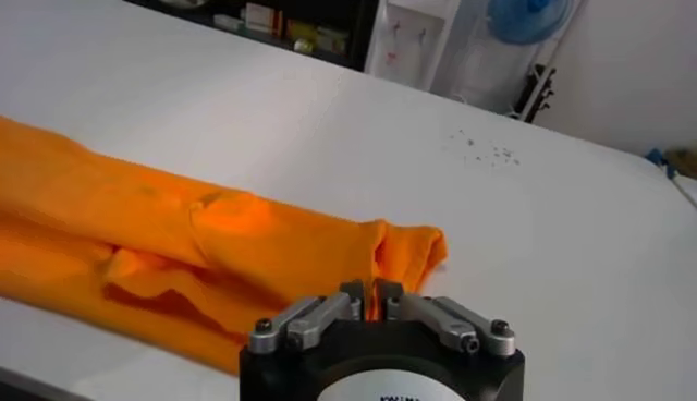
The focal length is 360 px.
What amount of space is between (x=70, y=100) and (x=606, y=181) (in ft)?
2.344

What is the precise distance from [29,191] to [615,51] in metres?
2.070

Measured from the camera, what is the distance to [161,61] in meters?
0.523

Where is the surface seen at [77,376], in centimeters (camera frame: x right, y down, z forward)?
(-15.4, 9.6, 20.1)

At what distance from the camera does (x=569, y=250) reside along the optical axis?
0.388m

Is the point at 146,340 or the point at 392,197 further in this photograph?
the point at 392,197

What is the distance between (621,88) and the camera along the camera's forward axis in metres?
1.688

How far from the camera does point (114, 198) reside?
0.921ft

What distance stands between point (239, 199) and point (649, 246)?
0.472m

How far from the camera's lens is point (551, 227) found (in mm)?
416

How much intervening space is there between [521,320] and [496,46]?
172.9cm

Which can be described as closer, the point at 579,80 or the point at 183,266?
the point at 183,266

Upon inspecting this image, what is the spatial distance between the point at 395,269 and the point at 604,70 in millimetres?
1905

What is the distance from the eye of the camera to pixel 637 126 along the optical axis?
5.815ft

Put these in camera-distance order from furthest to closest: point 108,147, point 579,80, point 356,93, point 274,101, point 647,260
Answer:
point 579,80
point 356,93
point 274,101
point 647,260
point 108,147

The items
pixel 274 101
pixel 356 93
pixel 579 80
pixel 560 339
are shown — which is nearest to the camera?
pixel 560 339

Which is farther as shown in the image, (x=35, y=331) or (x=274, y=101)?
(x=274, y=101)

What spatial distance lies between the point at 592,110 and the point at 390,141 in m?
1.760

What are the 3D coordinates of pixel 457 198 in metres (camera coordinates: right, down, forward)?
(0.122, -0.007, 0.418)

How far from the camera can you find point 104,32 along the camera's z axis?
56.0 centimetres

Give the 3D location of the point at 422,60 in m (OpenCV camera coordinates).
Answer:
(0.287, -0.594, 1.486)

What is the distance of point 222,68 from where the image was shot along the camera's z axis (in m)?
0.551

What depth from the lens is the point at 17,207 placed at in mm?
257
